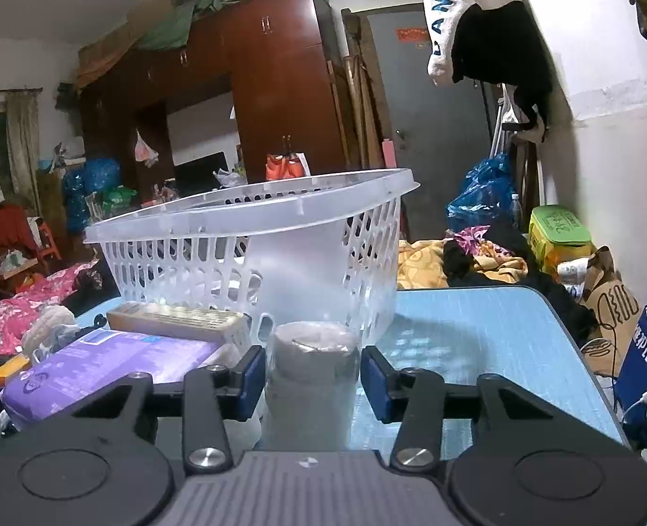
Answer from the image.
camera range to the spot at (447,193): 2.6 m
depth to the spot at (34,134): 2.7 m
distance camera to the spot at (150,124): 3.1 m
the spot at (549,133) distance from lens: 1.1 m
the spot at (549,133) to the spot at (239,255) dist: 1.4 m
camera depth of the spot at (209,116): 3.1 m
the spot at (239,255) depth estimate: 0.2 m
